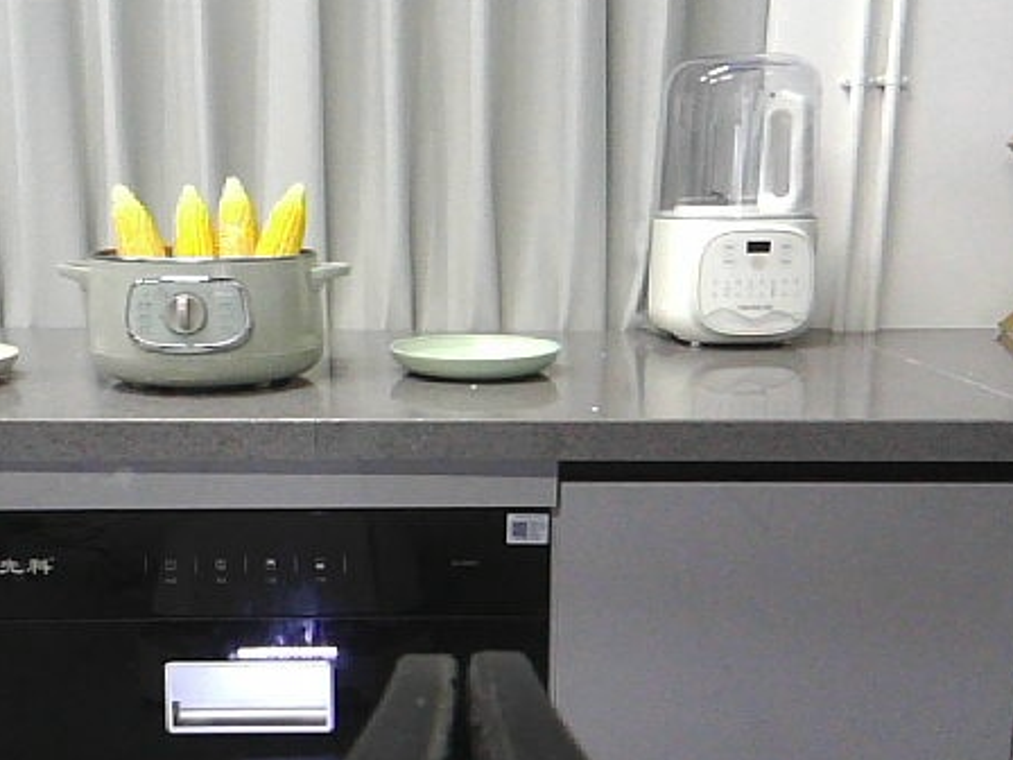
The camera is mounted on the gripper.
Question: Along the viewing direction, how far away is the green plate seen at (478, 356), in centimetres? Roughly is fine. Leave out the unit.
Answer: 125

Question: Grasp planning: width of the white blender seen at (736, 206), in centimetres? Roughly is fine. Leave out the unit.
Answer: 19

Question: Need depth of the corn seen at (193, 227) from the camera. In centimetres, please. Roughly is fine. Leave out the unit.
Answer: 124

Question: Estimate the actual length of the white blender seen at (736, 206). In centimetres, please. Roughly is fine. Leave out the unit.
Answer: 35

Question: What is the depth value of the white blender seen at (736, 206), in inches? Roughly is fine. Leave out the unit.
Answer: 55

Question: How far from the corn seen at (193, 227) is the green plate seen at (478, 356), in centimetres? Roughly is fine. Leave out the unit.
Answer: 35

